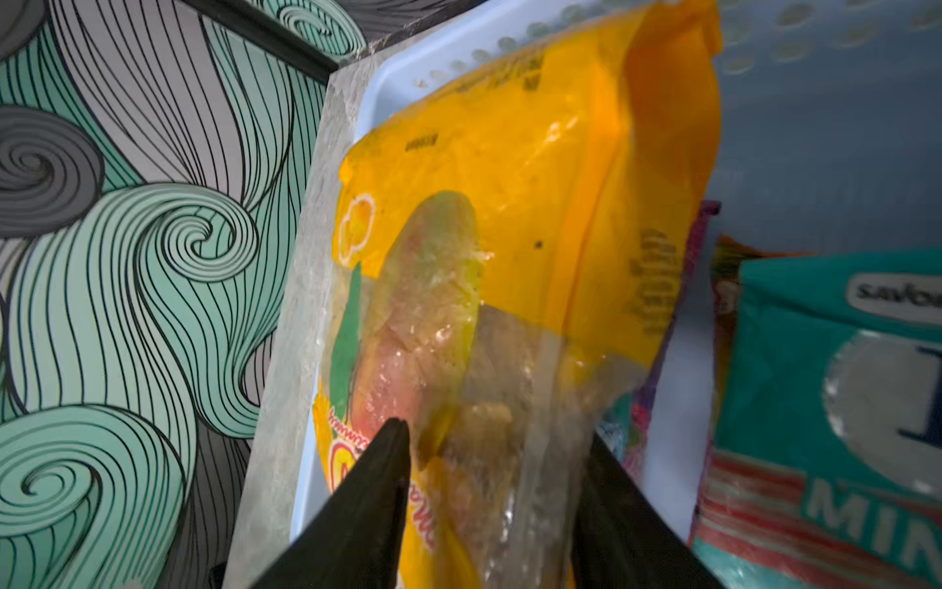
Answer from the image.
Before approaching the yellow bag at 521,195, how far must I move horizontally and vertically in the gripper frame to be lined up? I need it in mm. Right 10 mm and up 73 mm.
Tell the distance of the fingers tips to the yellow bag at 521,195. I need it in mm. 74 mm.
